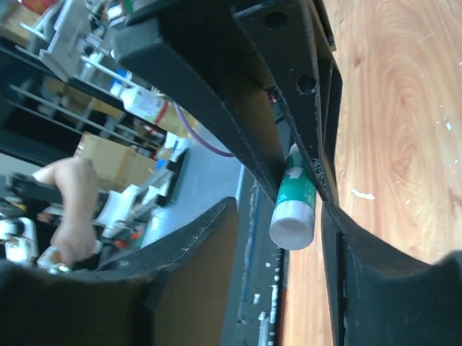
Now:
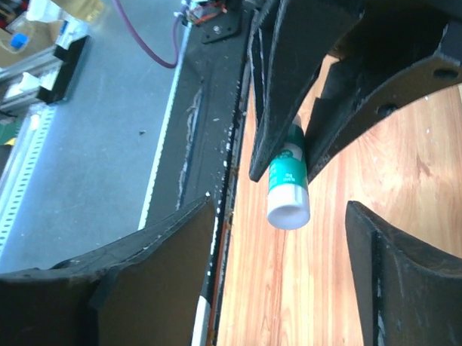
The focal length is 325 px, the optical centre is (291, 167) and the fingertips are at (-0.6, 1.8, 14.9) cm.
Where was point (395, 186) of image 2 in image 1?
[430, 227]
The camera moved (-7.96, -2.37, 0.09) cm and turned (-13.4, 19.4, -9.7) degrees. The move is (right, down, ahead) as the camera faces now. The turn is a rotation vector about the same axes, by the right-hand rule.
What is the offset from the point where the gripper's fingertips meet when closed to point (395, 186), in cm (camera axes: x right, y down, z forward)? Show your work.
In image 1: (430, 227)
Lens distortion: small
With the camera's turn undone = (430, 227) rotated by (13.4, -19.4, 9.7) degrees = (306, 160)
Disparity in x = 306 - 395 = -89 px
Pixels from centre = 306 - 291 = 15 px
Depth = (focal length * move right - pixels from centre * move ahead) / disparity = (325 * (-7.96) - 15 * 0.09) / (-89) = (-2587 - 1.35) / (-89) = -2588.35 / (-89) = 29.1 cm
Right of the camera = (x - centre x) * depth / focal length = (395 - 291) * 29.1 / 325 = 9.3 cm
Down from the camera = (y - centre y) * depth / focal length = (186 - 167) * 29.1 / 325 = 1.7 cm
From the fingertips = (right, down, depth) - fingertips = (9.3, 1.7, 29.1) - (-0.6, 1.8, 14.9) = (9.9, -0.1, 14.2) cm
Between the fingers? no
